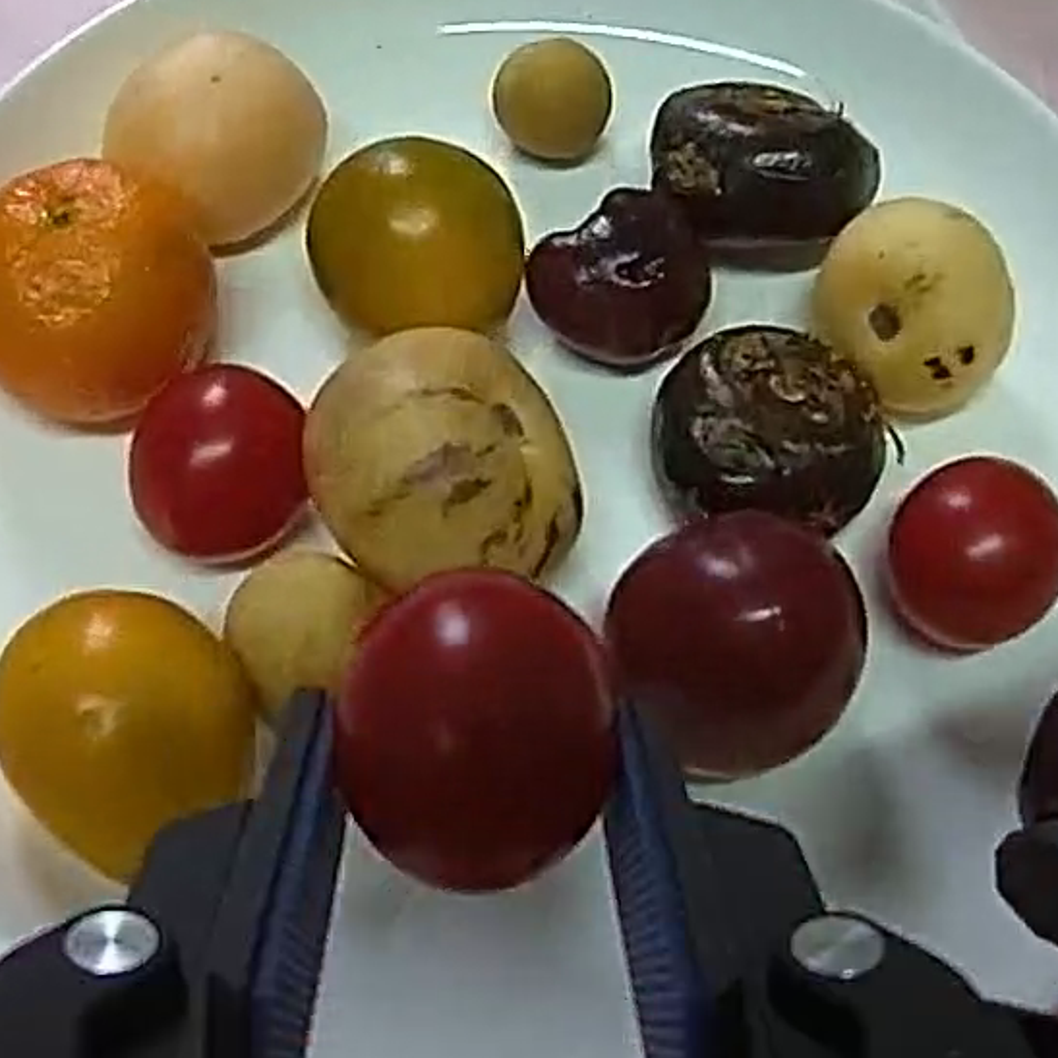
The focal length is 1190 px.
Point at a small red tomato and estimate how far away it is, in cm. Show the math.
Position in the image: (215, 469)
Opposite edges: (217, 364), (217, 561)
Apparent size = 561 - 364 = 197 px
Real size ~ 3.1 cm
Distance = focal length * real size / apparent size = 1190 * 3.1 / 197 = 18.7 cm
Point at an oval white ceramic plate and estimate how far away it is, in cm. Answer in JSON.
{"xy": [472, 1053], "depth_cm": 14.9}
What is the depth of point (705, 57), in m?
0.260
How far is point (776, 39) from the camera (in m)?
0.256
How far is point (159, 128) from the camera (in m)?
0.215
